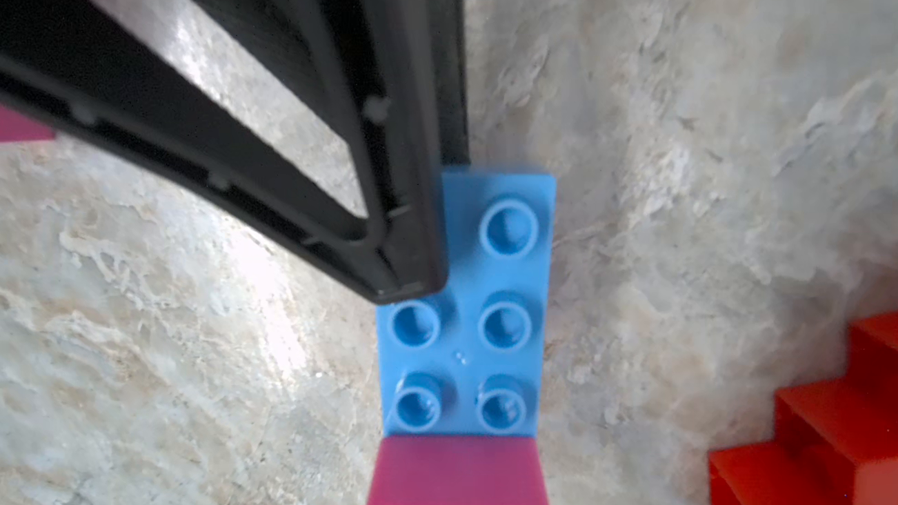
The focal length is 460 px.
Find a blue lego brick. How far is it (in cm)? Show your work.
Location: (461, 339)
Endpoints: (453, 434), (471, 169)
Size in the image = √((471 − 453)² + (434 − 169)²) = 266 px
True size ≈ 4.7 cm
Depth = focal length × true size ÷ size in the image = 460 × 4.7 ÷ 266 = 8.1 cm
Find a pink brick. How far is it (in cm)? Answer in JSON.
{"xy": [456, 503], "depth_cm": 7.9}
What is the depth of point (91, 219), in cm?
12.1
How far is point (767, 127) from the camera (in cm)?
10.8
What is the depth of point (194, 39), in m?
0.105
